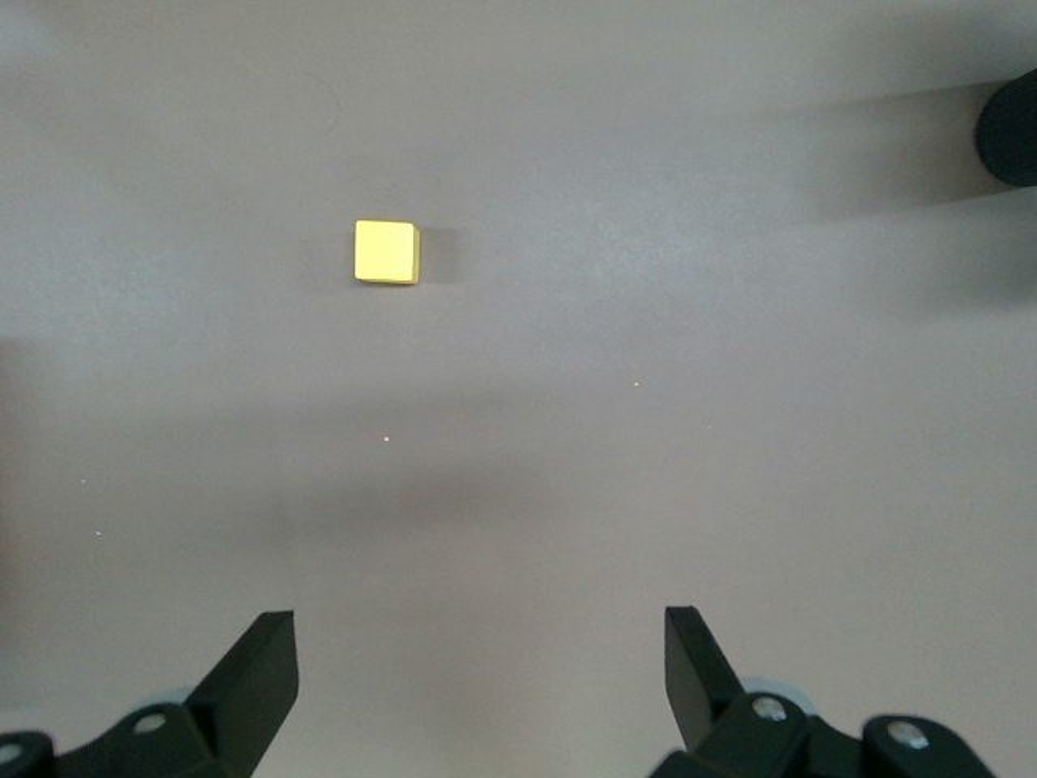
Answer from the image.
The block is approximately 2.2 in in width.
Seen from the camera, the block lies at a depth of 21.3 in.
